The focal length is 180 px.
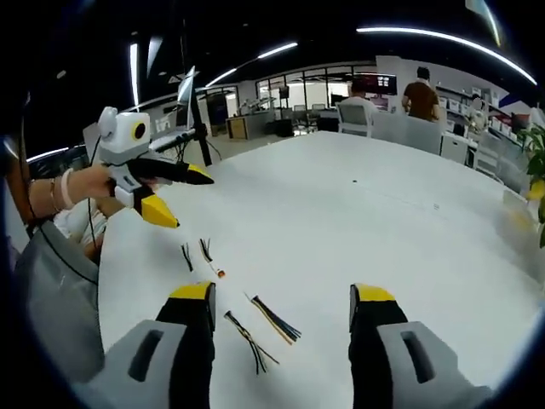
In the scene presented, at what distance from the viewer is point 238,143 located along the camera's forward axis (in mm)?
4588

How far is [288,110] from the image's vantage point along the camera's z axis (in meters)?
4.922

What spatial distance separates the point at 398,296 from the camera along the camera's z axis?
0.155 m

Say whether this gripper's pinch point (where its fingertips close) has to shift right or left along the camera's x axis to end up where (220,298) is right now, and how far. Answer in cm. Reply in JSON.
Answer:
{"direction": "left", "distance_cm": 7.9}

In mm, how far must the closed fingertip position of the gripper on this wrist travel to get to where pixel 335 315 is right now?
79

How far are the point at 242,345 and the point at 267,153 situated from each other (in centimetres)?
63.8

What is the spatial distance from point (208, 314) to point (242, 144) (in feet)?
15.719

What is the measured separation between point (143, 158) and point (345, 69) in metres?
5.776

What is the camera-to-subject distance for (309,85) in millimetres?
4660

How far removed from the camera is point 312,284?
194mm

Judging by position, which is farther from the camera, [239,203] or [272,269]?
[239,203]

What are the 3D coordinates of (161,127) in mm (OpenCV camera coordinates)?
(-3869, -2665, 4639)

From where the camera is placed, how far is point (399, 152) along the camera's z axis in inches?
23.93

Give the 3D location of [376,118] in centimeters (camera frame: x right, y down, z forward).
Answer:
(62.7, -56.4, 92.0)

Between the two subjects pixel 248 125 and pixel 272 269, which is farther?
pixel 248 125

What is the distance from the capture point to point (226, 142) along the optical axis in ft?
16.076

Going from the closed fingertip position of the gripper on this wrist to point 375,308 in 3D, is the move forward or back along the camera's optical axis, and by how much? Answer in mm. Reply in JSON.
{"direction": "back", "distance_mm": 54}

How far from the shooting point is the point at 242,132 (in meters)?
4.829

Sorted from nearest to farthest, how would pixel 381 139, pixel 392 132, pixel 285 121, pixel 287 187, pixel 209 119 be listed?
pixel 287 187
pixel 392 132
pixel 381 139
pixel 285 121
pixel 209 119

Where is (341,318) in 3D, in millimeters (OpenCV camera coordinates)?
(65, 113, 152)

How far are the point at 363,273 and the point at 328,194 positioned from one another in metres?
0.200

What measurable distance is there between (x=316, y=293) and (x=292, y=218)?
148 mm

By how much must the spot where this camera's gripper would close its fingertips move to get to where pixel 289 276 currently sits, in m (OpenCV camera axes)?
(0.003, 0.028, 0.080)

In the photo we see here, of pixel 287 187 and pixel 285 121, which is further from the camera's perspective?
pixel 285 121

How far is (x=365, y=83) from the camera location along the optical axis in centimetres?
231.0

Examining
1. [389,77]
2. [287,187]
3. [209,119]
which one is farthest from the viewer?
[209,119]

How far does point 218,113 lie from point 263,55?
2467mm
